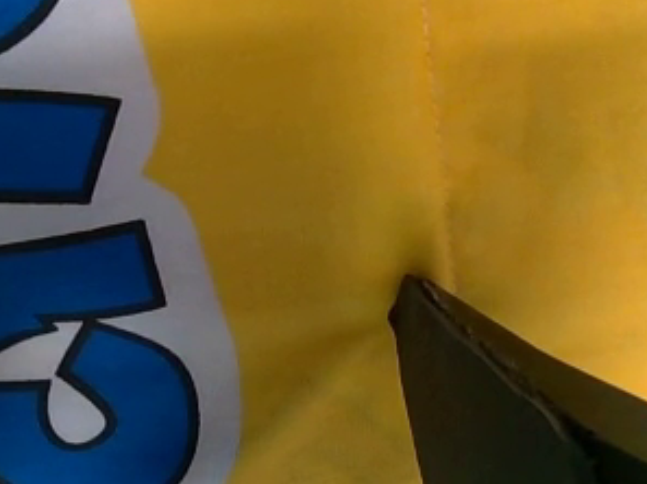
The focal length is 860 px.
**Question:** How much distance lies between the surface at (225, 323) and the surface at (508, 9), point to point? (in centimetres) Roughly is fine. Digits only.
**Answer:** 7

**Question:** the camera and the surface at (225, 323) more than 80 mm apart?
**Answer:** Yes

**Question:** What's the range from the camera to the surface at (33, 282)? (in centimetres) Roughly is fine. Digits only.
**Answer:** 14

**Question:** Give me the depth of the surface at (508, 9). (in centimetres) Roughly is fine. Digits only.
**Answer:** 13

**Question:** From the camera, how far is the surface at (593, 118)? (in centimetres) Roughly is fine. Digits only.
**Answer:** 14

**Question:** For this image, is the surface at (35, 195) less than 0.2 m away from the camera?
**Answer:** Yes

